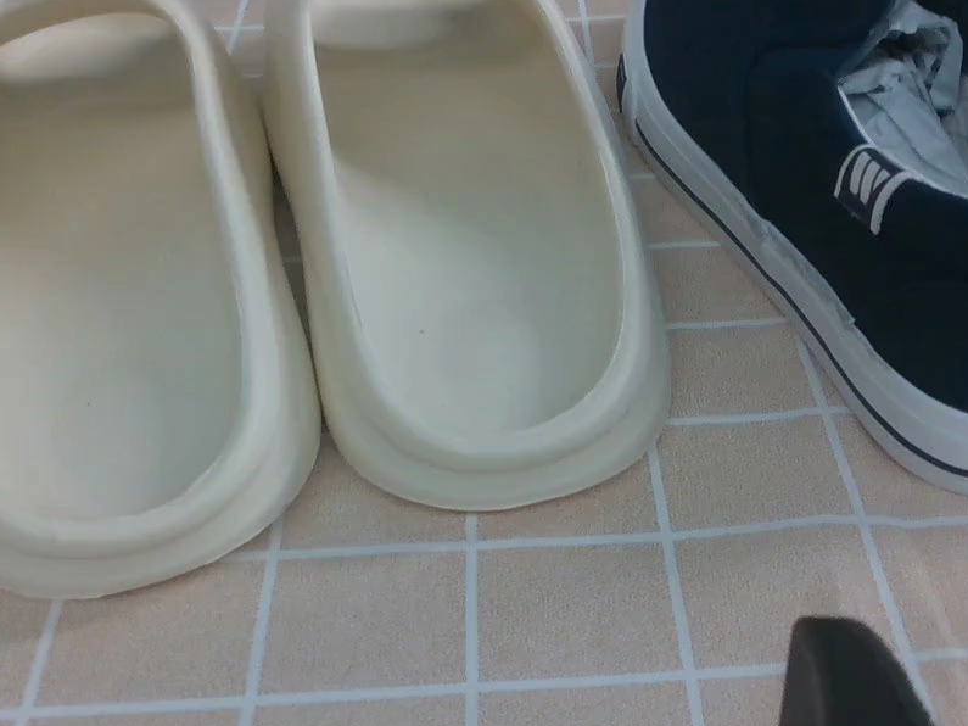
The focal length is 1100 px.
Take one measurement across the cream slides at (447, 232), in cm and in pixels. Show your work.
Real size ≈ 10.6 cm
Opposite edges: (302, 261), (631, 196)
Apparent size = √((631 - 302)² + (261 - 196)²) = 335 px
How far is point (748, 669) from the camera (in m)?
0.292
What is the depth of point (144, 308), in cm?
36.1
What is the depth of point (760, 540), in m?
0.321
